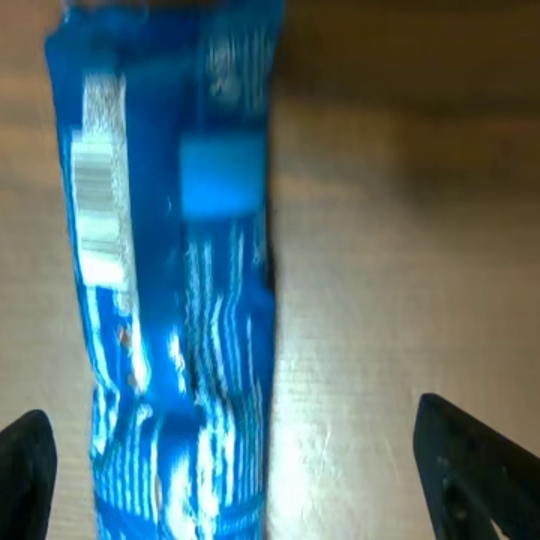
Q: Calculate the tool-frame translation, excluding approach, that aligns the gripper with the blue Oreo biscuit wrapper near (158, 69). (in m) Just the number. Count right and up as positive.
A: (-0.014, 0.067)
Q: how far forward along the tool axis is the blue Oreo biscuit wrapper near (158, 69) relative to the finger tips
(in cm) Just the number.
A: 4.1
